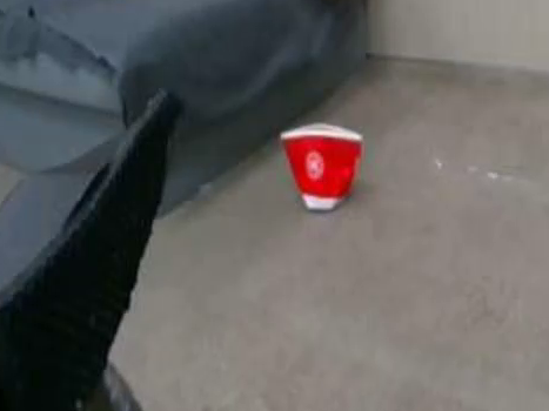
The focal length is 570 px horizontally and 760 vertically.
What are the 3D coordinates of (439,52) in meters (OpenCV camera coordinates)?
(0.427, -0.298, 1.435)

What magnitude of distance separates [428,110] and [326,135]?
356 mm

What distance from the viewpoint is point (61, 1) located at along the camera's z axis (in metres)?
1.195

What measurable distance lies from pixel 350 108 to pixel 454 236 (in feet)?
1.662

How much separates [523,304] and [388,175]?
1.269 ft

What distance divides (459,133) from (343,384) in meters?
0.582

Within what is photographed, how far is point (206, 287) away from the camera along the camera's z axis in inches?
37.28

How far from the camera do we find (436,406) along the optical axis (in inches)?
26.07

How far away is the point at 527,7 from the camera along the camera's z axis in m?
1.248

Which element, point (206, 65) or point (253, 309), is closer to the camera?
point (253, 309)

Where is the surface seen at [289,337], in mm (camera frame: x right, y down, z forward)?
(24, 135, 811)

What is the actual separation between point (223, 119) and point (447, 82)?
1.828ft

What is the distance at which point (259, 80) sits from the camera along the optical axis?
1185 millimetres

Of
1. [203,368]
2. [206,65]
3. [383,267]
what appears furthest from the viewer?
[206,65]

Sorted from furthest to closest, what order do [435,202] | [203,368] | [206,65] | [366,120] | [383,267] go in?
[366,120] > [206,65] > [435,202] > [383,267] > [203,368]

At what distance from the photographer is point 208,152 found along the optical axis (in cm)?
116.7

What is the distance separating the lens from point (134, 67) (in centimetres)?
97.8

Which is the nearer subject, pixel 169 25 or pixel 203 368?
pixel 203 368

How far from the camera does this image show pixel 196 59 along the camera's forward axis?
106.7 centimetres

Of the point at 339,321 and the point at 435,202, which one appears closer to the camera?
the point at 339,321

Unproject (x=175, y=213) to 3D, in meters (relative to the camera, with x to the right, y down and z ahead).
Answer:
(-0.180, 0.009, 1.145)

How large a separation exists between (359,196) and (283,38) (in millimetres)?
330

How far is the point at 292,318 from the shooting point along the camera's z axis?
0.840 m
